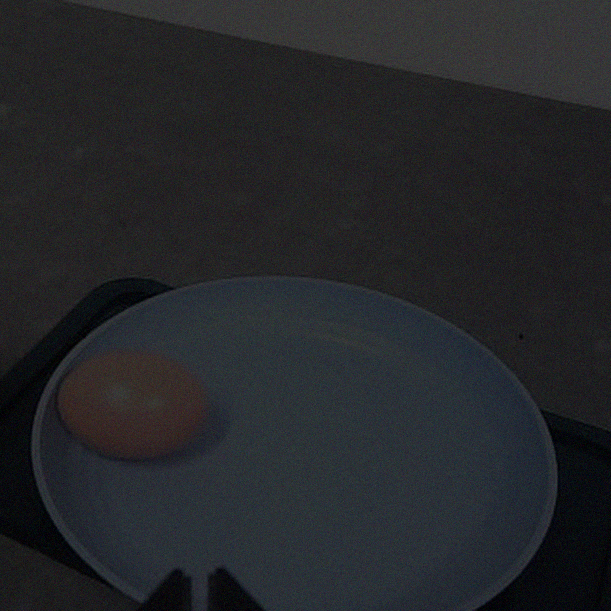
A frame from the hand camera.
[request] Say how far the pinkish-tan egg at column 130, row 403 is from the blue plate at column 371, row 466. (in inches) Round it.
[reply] About 4 in.
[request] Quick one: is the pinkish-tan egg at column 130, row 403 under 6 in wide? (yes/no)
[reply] Yes.
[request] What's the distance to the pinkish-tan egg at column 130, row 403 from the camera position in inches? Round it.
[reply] About 13 in.
